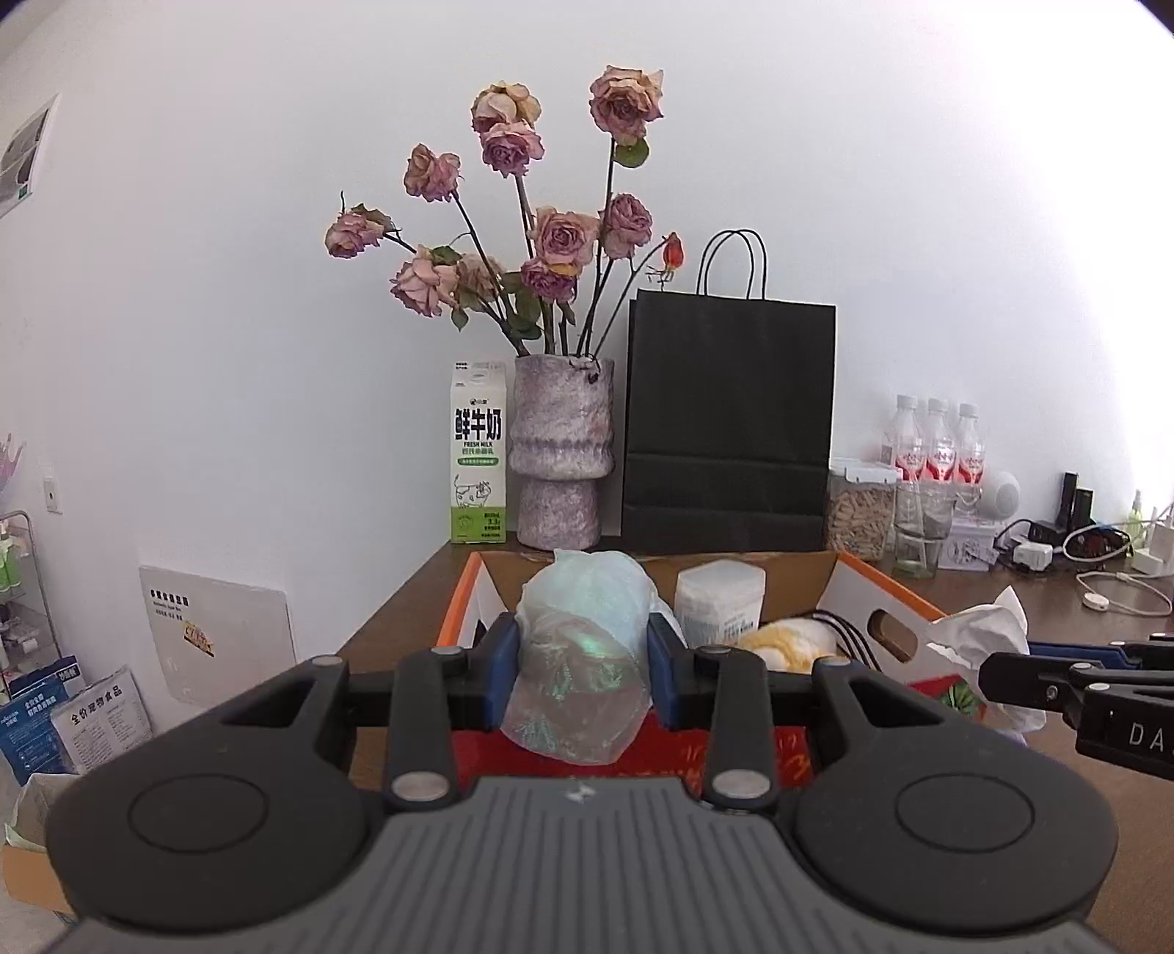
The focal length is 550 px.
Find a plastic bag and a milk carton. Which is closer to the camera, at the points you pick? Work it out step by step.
Plastic bag: at (580, 697), depth ~ 13.2 cm
Milk carton: at (478, 382), depth ~ 68.2 cm
Compare the depths: 13.2 < 68.2
Answer: plastic bag
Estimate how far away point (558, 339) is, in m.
0.643
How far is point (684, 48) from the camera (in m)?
0.649
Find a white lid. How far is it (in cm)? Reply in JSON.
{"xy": [723, 581], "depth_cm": 36.9}
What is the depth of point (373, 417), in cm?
79.5
